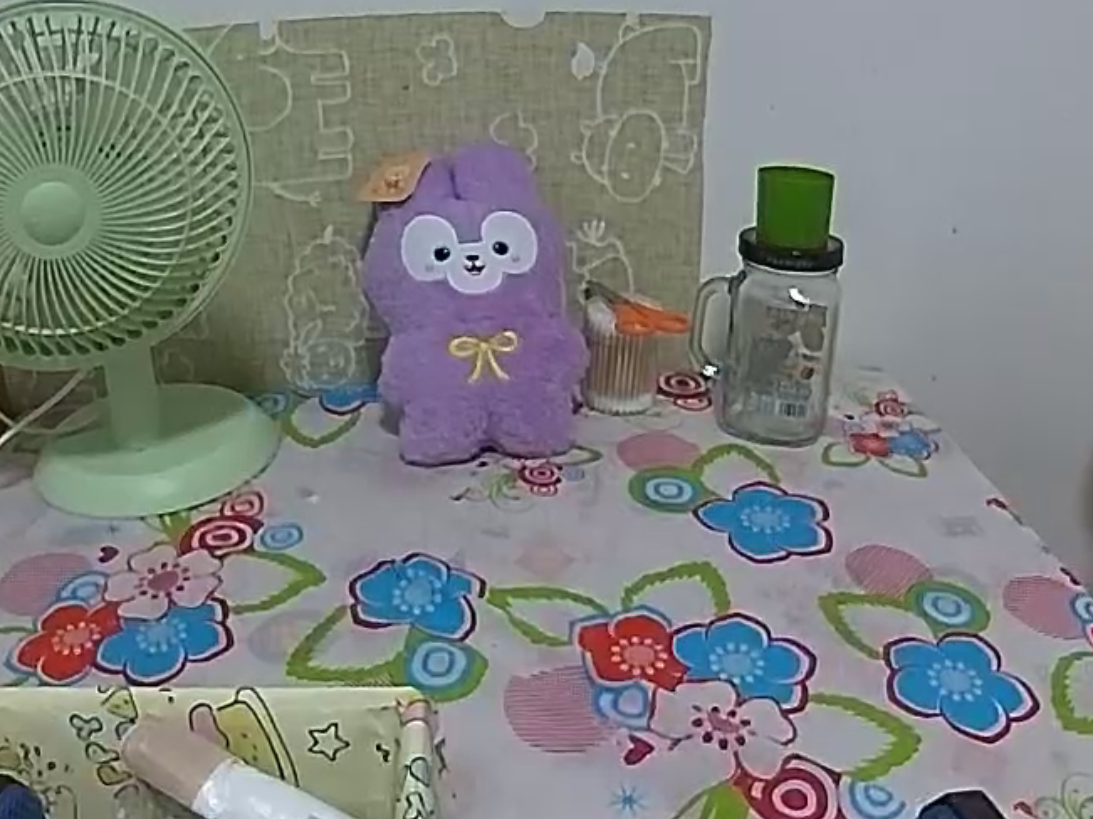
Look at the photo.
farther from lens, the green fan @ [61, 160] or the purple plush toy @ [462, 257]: the purple plush toy
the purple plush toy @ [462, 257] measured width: 124 millimeters
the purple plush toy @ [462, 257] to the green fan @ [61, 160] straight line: 279 millimeters
